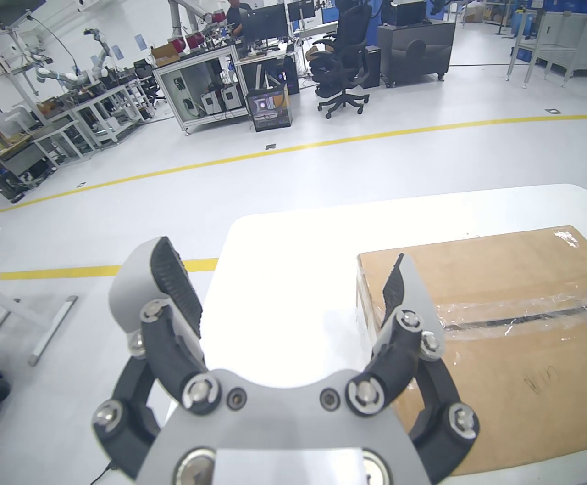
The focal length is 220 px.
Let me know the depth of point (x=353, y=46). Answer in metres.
Point (x=353, y=46) sits about 2.172 m away.

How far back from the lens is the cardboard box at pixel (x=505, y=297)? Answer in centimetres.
That's 23.5 cm.

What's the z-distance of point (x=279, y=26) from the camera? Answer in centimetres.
It's about 257.4 cm away.

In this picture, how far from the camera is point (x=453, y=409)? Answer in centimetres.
Point (x=453, y=409) sits about 6.1 cm away.

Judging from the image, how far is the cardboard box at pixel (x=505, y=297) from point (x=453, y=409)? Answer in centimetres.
Somewhere around 26.7 cm.

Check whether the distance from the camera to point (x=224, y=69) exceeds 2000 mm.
yep

